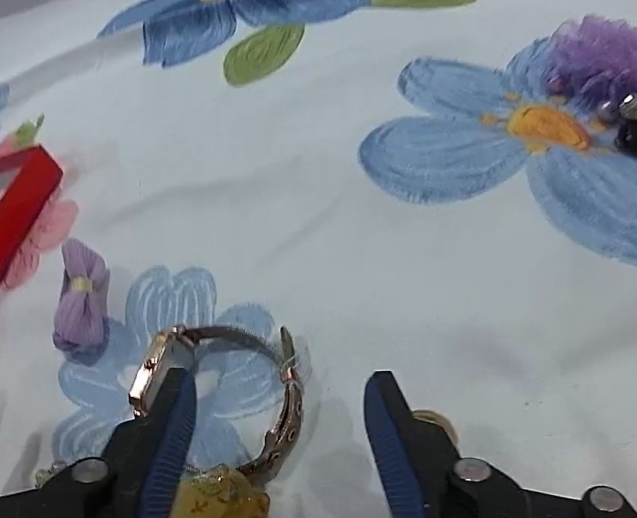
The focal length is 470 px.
Compared with pixel column 595, row 452, the wristwatch located at column 221, row 386 is farther from the lens by 51 millimetres.
Comparing the purple flower clip located at column 610, row 60 with pixel column 34, row 483, the object at greater depth is the purple flower clip located at column 610, row 60.
Pixel column 93, row 386 appears at a camera distance of 181 millimetres.
Going straight from the purple flower clip located at column 610, row 60 to the wristwatch located at column 221, row 386 covers 231 millimetres.
Comparing pixel column 93, row 274 with pixel column 419, row 62, the nearer to the camera is pixel column 93, row 274.
Measured from the camera, pixel column 539, row 296 is 150 millimetres away.
From where the picture was taken, pixel column 119, row 160 is about 269 millimetres away.
